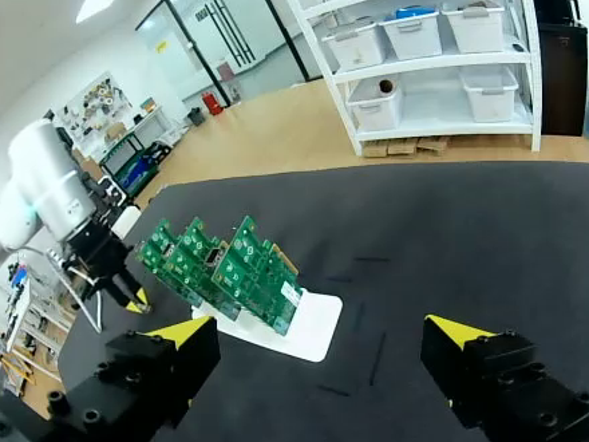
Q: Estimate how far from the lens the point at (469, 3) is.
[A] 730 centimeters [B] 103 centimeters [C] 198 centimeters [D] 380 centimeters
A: B
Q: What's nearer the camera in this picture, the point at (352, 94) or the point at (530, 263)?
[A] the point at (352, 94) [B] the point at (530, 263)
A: B
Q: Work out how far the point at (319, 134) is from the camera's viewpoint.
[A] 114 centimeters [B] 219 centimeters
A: B
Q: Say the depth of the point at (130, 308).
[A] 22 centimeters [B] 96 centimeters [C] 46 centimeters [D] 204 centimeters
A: C
